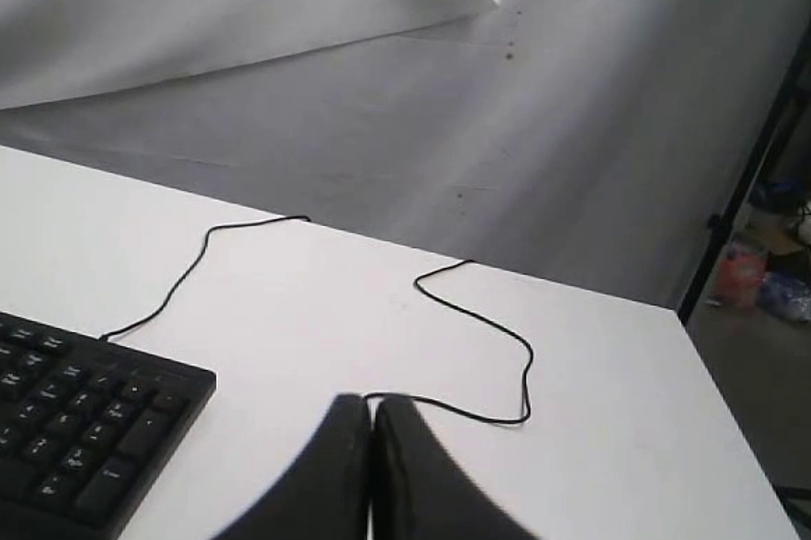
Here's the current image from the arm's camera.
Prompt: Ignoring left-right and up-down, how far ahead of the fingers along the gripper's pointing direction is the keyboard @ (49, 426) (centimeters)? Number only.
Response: 20.4

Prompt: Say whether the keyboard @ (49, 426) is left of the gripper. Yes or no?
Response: Yes.

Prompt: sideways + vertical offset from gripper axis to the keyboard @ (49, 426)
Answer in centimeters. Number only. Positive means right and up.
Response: [-15.7, -11.4]

